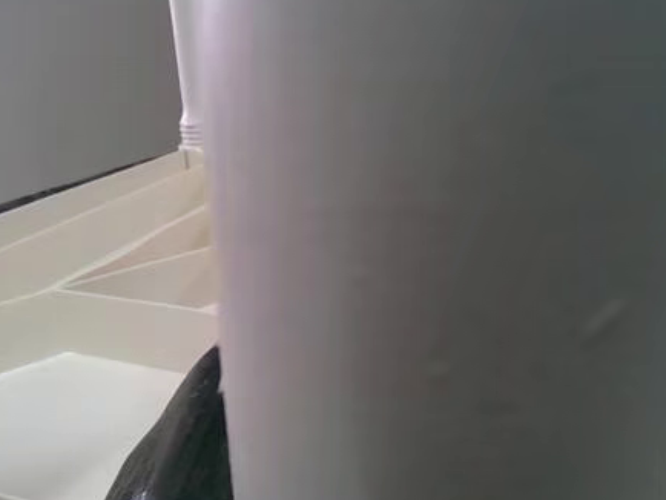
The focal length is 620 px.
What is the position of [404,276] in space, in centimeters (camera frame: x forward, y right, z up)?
(4.9, 0.6, -0.2)

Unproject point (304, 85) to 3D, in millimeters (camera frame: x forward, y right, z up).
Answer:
(46, -2, 12)

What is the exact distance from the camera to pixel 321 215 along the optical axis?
0.049 m

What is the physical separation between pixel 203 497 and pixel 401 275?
3.0 centimetres

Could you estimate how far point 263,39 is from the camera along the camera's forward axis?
1.82 inches

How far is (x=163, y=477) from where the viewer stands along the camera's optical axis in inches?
2.38

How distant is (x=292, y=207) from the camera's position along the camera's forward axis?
5.0 centimetres

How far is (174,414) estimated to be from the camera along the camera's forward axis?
0.068 meters

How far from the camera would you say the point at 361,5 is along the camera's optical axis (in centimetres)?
4.3

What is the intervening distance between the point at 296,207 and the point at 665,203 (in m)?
0.028

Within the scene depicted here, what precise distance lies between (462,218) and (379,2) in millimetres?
16

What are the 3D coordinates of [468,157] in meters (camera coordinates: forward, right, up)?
(0.045, 0.010, 0.007)

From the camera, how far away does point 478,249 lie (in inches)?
1.84

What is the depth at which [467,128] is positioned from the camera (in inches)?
1.73

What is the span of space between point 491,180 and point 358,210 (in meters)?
0.010

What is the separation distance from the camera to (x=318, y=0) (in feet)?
0.144
